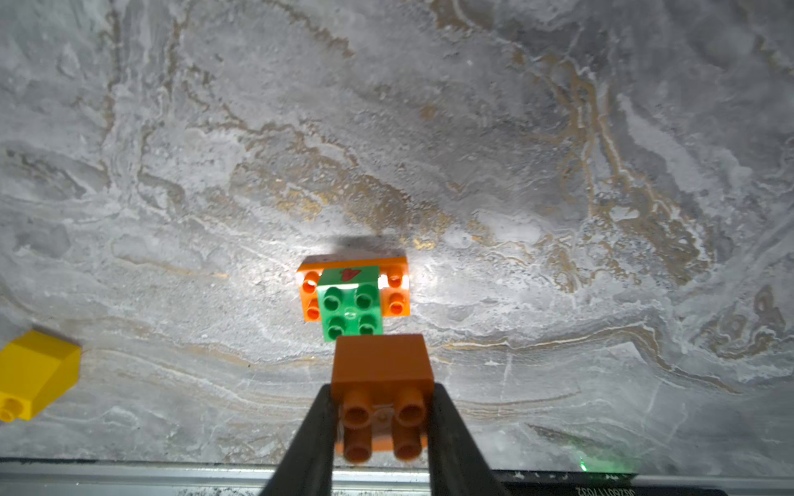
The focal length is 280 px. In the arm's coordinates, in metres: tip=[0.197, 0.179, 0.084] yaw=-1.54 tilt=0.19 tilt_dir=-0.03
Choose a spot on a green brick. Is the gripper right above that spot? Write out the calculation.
Green brick: pixel (348, 295)
Spot straight below the gripper: (386, 401)
Offset right in the image ≈ -0.019 m
Offset up in the image ≈ 0.013 m
Image right, in the arm's axes = (cos(yaw), sin(yaw)) = (cos(-1.54), sin(-1.54)) = (0.031, -1.000)
Image up, in the arm's axes = (-sin(yaw), cos(yaw)) = (1.000, 0.031)
Move = offset right · image right + offset up · image up = -0.019 · (0.031, -1.000) + 0.013 · (1.000, 0.031) = (0.012, 0.019) m
Goal = tip + move = (0.197, 0.179) + (0.012, 0.019) = (0.209, 0.198) m
Length of the move = √(0.012² + 0.019²) = 0.022 m
Lined up (within 0.02 m)? 0.022 ≥ 0.02, so no
